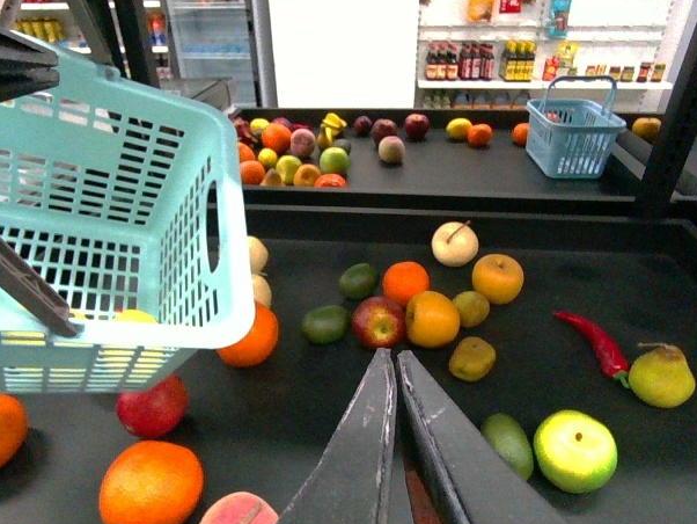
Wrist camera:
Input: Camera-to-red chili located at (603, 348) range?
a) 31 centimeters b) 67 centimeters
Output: b) 67 centimeters
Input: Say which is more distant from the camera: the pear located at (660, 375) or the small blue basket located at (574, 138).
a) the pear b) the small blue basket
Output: b) the small blue basket
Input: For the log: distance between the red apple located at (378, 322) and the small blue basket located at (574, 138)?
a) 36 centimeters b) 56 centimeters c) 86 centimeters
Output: c) 86 centimeters
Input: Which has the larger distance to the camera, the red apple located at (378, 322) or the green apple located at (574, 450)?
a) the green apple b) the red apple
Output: b) the red apple
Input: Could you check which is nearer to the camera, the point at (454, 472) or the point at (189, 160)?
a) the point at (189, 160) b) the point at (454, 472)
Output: b) the point at (454, 472)
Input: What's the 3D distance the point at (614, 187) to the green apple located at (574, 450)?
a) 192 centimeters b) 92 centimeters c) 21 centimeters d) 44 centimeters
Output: b) 92 centimeters
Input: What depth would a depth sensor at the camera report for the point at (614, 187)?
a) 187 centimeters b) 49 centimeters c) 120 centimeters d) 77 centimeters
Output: c) 120 centimeters
